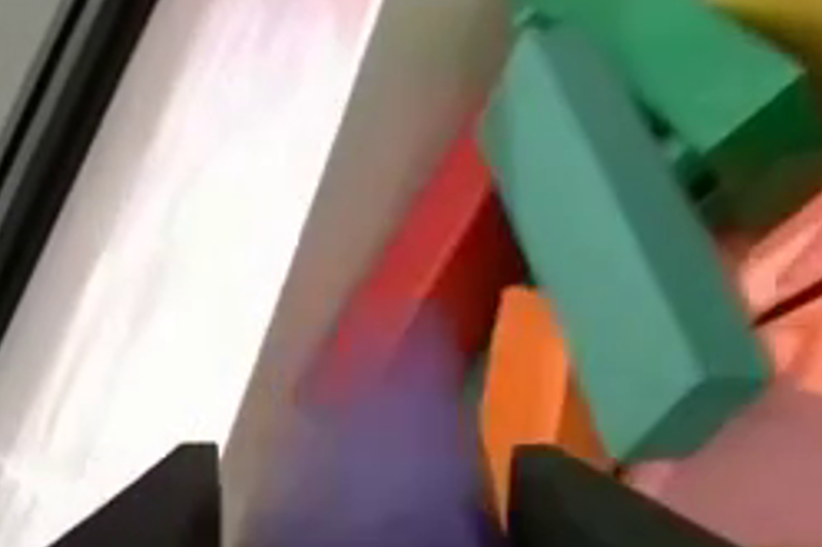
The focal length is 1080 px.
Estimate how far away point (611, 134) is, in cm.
17.3
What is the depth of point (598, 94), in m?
0.18
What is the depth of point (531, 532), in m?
0.10
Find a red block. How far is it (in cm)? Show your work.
Location: (449, 266)
Edges: (379, 259), (490, 332)
Span in the image = sqrt((490 - 379)^2 + (332 - 259)^2) = 133 px
Real span: about 2.7 cm
Distance from the camera = focal length * real span / span in the image = 1080 * 2.7 / 133 = 21.9 cm
